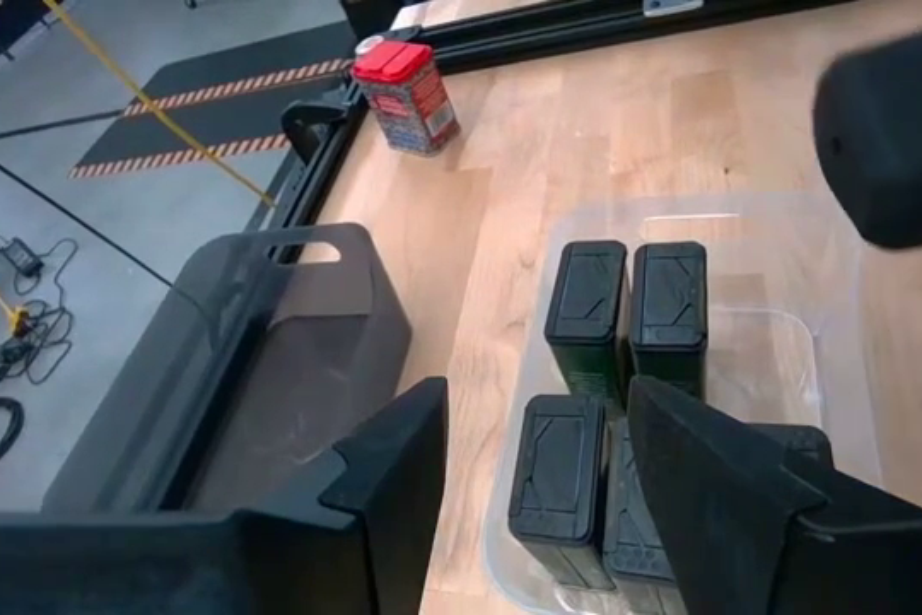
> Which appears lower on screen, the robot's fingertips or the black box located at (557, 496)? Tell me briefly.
The black box located at (557, 496) is lower in the shot.
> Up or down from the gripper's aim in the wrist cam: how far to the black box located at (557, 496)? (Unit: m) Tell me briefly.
0.074m down.
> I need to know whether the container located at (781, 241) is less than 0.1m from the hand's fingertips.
No.
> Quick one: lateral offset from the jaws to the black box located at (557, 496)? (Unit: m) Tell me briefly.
0.016m to the right to line up with the black box located at (557, 496).
